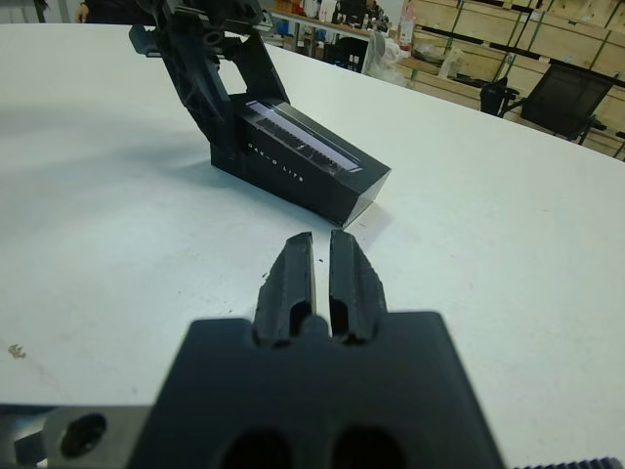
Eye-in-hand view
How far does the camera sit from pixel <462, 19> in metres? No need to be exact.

2.7

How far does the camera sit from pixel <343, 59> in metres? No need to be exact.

3.5

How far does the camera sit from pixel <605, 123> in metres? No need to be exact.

2.3

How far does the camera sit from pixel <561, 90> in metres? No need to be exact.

2.2

